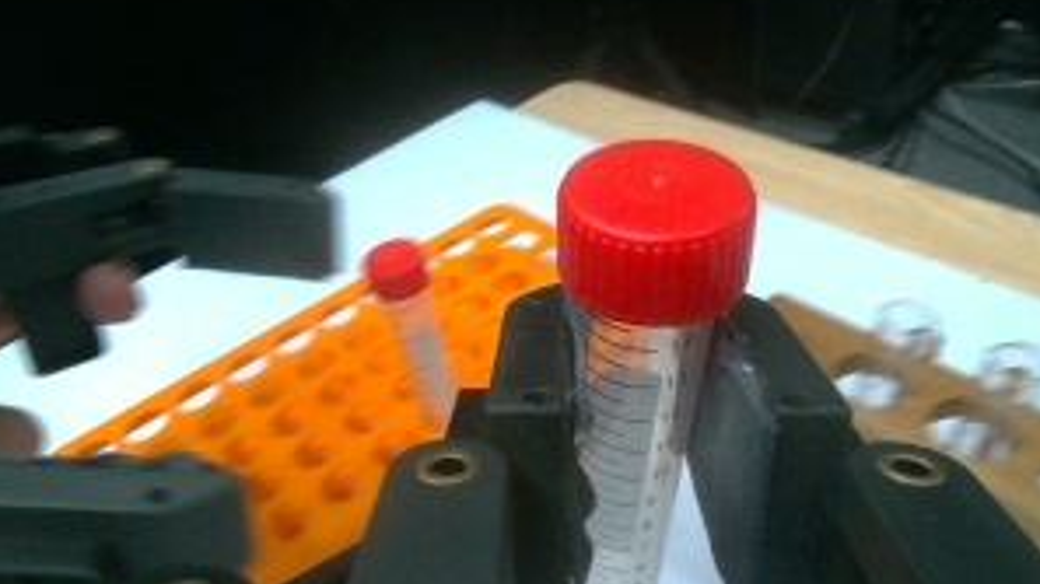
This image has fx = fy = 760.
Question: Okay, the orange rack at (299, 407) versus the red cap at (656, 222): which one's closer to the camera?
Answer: The red cap

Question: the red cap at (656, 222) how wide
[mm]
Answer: Approximately 20 millimeters

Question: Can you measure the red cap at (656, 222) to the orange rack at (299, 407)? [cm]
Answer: Approximately 26 centimeters

